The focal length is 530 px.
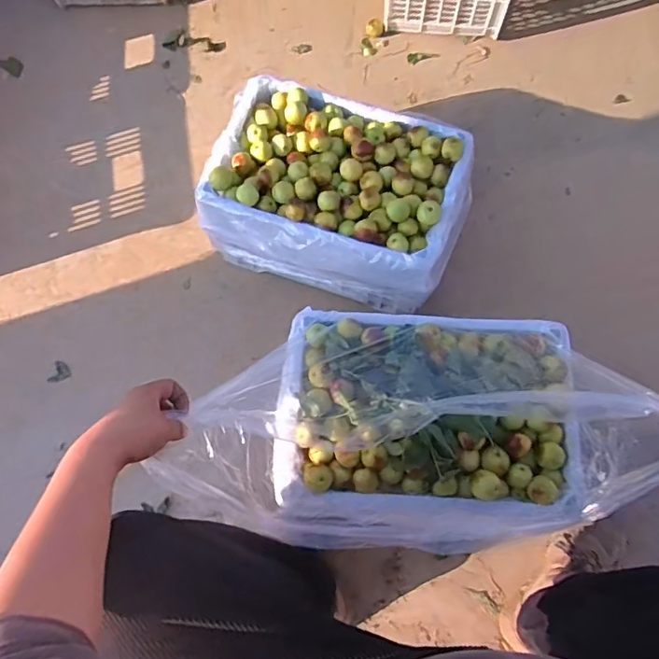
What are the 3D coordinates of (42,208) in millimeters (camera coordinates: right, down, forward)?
(-599, -252, 1110)

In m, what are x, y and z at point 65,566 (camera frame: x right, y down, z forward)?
(-0.215, 0.193, 0.434)

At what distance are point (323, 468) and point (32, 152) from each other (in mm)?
945

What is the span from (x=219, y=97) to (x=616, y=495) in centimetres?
106.4

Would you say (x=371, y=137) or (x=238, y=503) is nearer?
(x=238, y=503)

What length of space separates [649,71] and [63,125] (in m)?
1.227

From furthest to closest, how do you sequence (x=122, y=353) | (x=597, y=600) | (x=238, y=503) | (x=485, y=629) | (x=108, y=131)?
(x=108, y=131) → (x=122, y=353) → (x=485, y=629) → (x=597, y=600) → (x=238, y=503)

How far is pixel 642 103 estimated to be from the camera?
1095 mm

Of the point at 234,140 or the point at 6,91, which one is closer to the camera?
the point at 234,140

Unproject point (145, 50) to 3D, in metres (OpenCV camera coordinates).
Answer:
(-0.422, -0.638, 1.217)

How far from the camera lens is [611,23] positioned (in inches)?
42.45

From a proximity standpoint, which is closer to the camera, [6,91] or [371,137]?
[371,137]

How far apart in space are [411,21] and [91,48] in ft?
2.405

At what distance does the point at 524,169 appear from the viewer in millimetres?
1115

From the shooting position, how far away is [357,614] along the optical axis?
0.857 meters

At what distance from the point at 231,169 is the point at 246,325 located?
1.005 ft

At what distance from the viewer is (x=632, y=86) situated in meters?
1.092

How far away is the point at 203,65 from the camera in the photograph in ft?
3.939

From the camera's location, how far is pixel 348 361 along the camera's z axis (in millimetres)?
763

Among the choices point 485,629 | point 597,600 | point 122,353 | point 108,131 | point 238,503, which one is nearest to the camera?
point 238,503

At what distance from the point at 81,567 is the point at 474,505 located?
48.0cm

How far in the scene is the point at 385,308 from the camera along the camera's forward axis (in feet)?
3.321

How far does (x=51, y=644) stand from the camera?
0.352m
